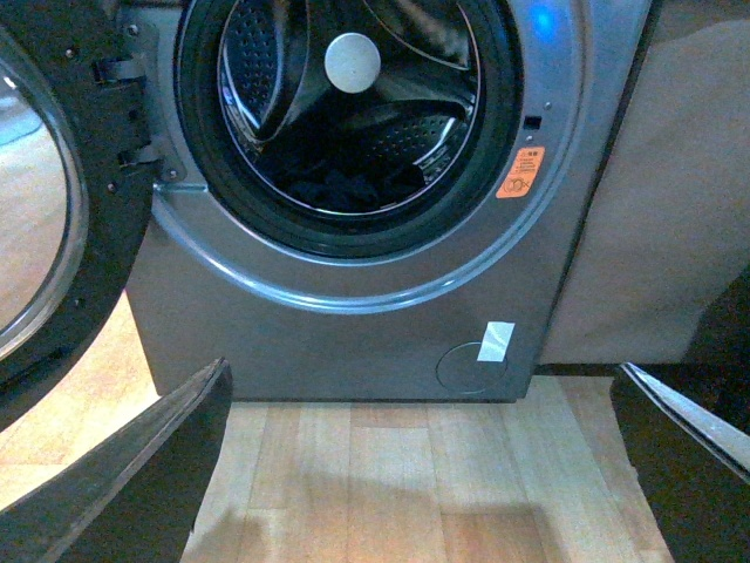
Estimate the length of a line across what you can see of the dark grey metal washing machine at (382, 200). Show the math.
True size ≈ 52.6 cm
Opposite edges: (154, 200), (588, 200)
Apparent size = 588 - 154 = 434 px
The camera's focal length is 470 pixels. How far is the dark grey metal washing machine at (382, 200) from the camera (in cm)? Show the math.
Distance from the camera = focal length * true size / apparent size = 470 * 52.6 / 434 = 57.0 cm
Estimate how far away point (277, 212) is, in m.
0.628
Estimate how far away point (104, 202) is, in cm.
46.7
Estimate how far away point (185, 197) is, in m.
0.548
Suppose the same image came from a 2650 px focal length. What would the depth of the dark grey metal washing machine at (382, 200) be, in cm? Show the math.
Distance from the camera = focal length * true size / apparent size = 2650 * 52.6 / 434 = 321.2 cm
